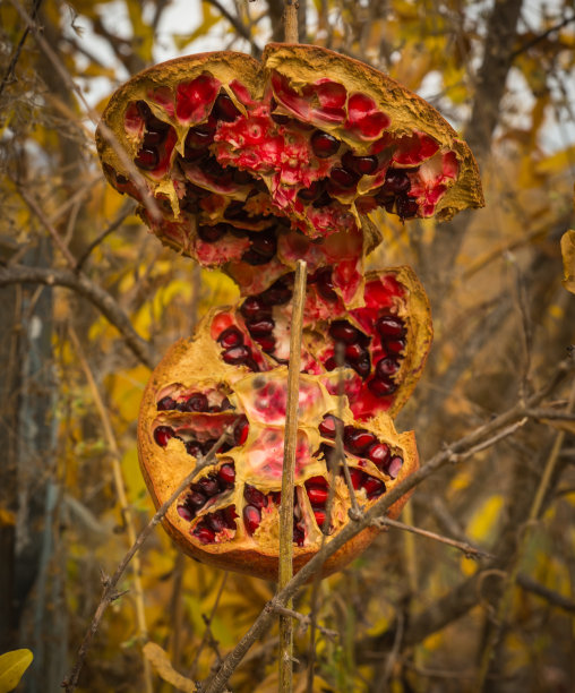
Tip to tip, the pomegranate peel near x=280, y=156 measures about 10 cm.
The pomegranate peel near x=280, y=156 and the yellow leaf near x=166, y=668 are 15 cm apart.
